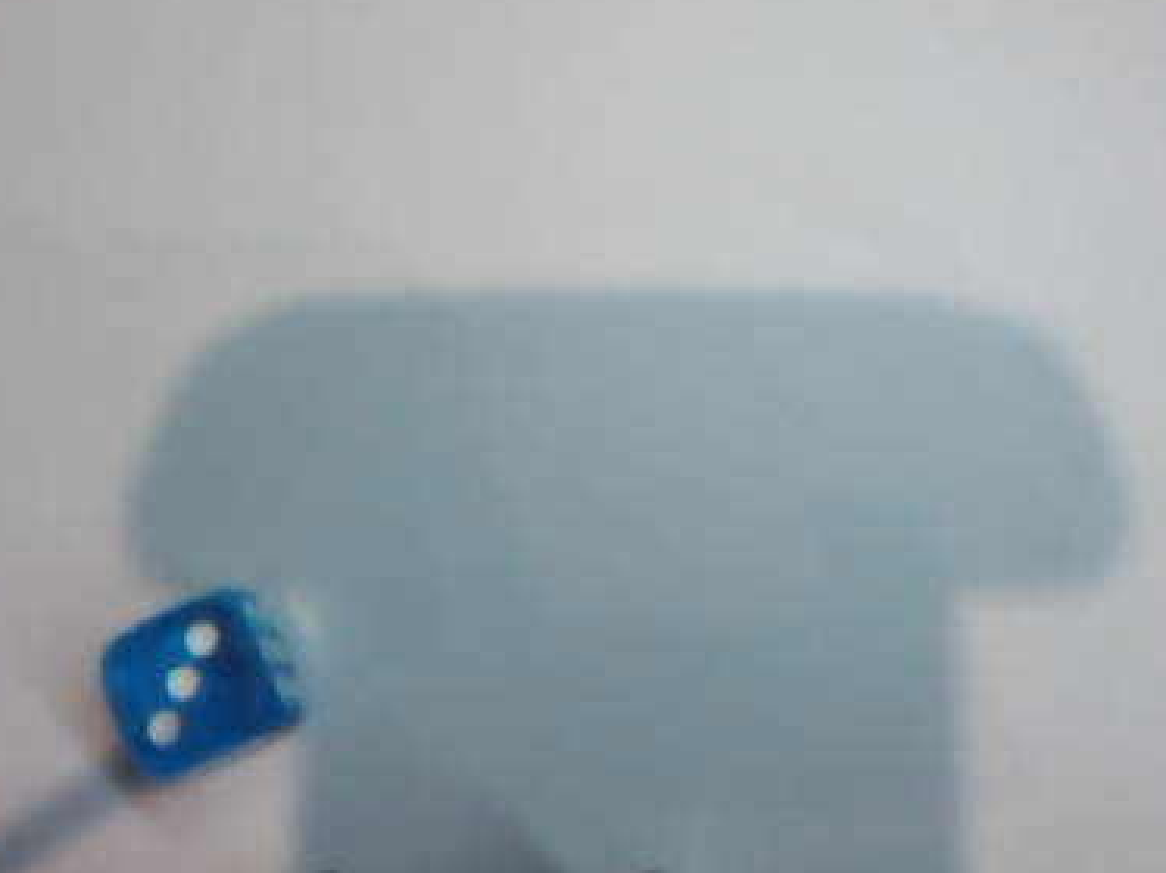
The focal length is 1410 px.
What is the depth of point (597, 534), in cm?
12.3
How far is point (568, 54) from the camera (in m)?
0.135
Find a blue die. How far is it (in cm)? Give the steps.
Location: (201, 678)
Opposite edges: (169, 612), (229, 749)
Apparent size = sqrt((229 - 169)^2 + (749 - 612)^2) = 150 px
Actual size: about 1.1 cm
Distance from the camera = focal length * actual size / apparent size = 1410 * 1.1 / 150 = 10.3 cm
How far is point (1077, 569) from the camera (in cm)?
12.2
